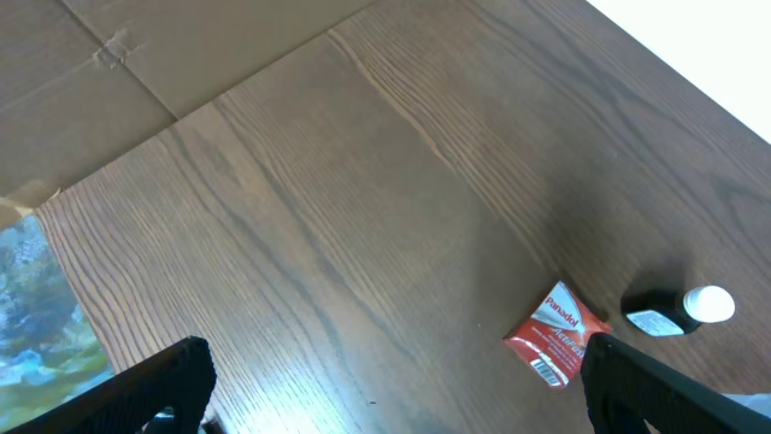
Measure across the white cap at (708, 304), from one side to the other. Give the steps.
True span ≈ 3.1 cm
Opposite edges: (708, 286), (708, 322)
Apparent span = 322 - 286 = 36 px
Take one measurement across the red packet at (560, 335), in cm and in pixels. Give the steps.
True span ≈ 8.3 cm
Opposite edges: (531, 366), (586, 308)
Apparent span = √((586 - 531)² + (366 - 308)²) = 80 px
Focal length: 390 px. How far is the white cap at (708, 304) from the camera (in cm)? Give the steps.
Depth = focal length × true span / apparent span = 390 × 3.1 / 36 = 33.6 cm
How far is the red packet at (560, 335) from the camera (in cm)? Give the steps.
Depth = focal length × true span / apparent span = 390 × 8.3 / 80 = 40.5 cm
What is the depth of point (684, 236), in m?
0.47
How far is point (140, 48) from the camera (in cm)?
49.9
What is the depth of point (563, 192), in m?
0.49
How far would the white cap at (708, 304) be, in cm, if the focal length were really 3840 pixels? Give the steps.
Depth = focal length × true span / apparent span = 3840 × 3.1 / 36 = 330.7 cm
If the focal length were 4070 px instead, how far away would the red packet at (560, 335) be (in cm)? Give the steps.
Depth = focal length × true span / apparent span = 4070 × 8.3 / 80 = 422.3 cm
